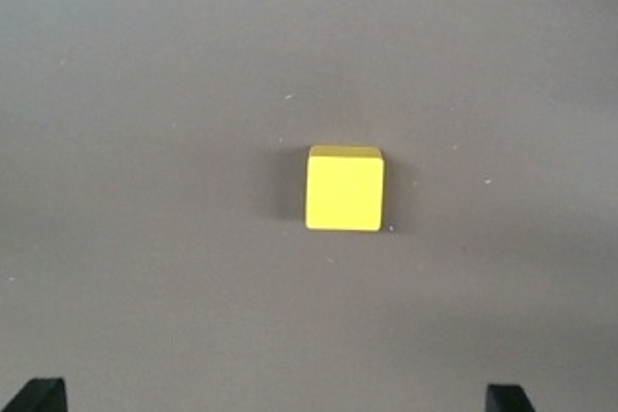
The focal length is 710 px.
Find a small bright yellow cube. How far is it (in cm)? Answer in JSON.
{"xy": [344, 190], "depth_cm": 46.6}
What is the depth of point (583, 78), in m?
0.501
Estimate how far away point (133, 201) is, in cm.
52.6
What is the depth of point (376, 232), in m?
0.524
